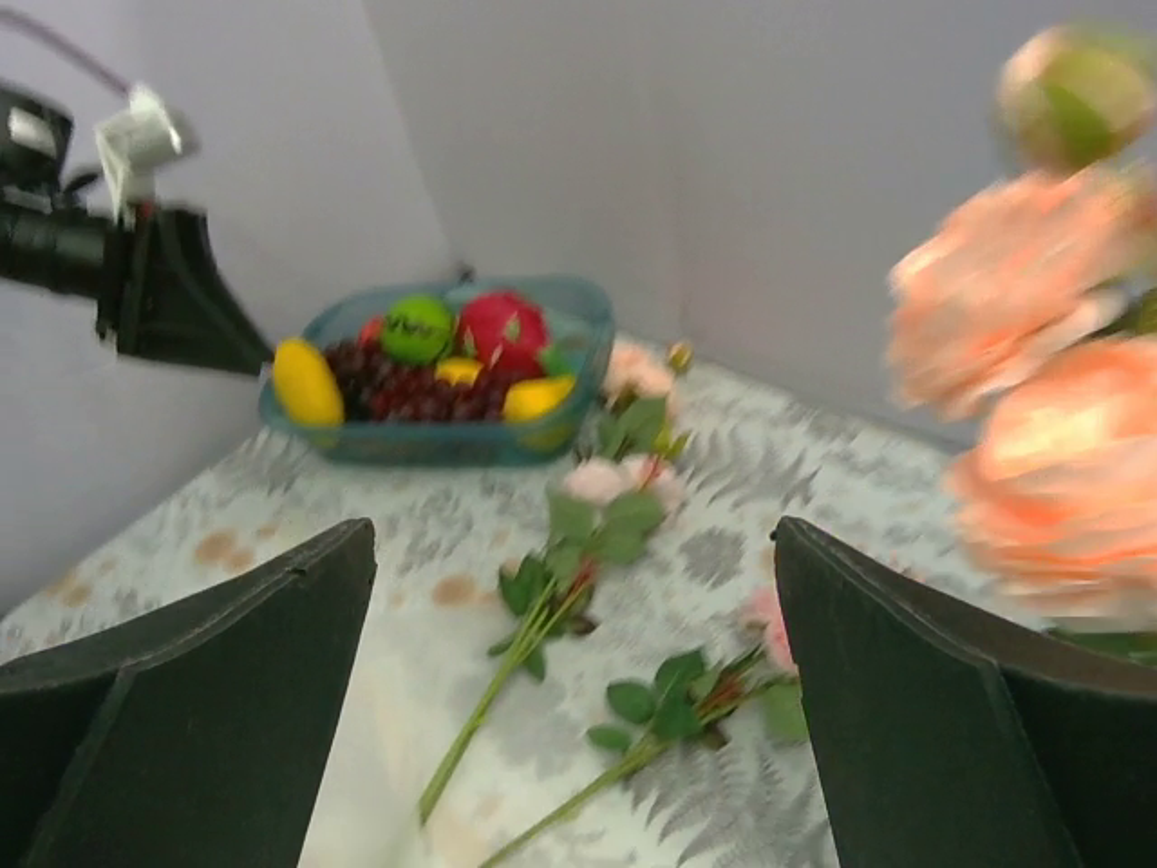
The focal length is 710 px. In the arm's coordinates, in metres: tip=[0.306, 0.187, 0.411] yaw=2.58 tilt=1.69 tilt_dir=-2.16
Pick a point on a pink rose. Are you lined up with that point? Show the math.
Pink rose: pixel (1002, 290)
Where the gripper would land if it went straight down: below the image
Offset right in the image ≈ 0.107 m
Offset up in the image ≈ 0.053 m
Image right, in the arm's axes = (cos(yaw), sin(yaw)) = (cos(2.58), sin(2.58)) = (-0.846, 0.533)
Image up, in the arm's axes = (-sin(yaw), cos(yaw)) = (-0.533, -0.846)
Move = offset right × image right + offset up × image up = 0.107 × (-0.846, 0.533) + 0.053 × (-0.533, -0.846) = (-0.119, 0.012) m
Target = tip + move = (0.306, 0.187) + (-0.119, 0.012) = (0.187, 0.199) m
Distance to move = √((-0.119)² + 0.012²) = 0.120 m
Lined up (within 0.02 m)? 0.120 ≥ 0.02, so no
